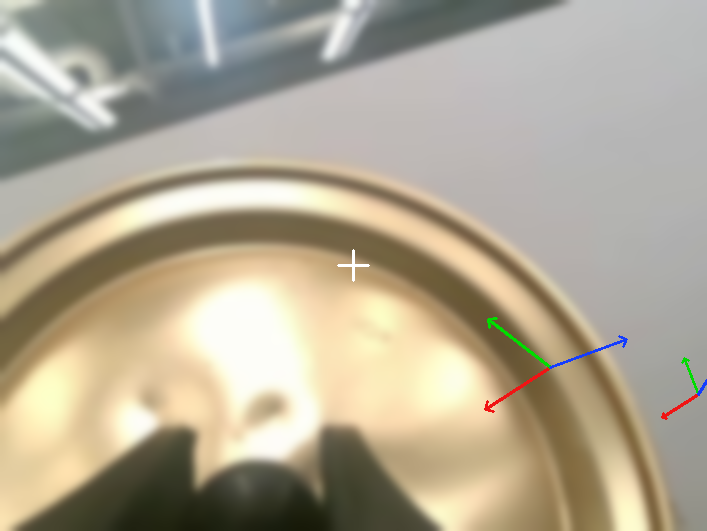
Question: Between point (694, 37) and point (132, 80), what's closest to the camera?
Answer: Point (694, 37).

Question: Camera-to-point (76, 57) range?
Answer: 411 centimetres.

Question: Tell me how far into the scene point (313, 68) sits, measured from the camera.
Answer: 461 centimetres.

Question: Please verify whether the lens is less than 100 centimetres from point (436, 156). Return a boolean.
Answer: True

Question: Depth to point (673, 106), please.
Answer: 51 centimetres.

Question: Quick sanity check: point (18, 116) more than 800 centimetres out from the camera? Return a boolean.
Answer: False

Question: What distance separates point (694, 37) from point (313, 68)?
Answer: 429 centimetres.

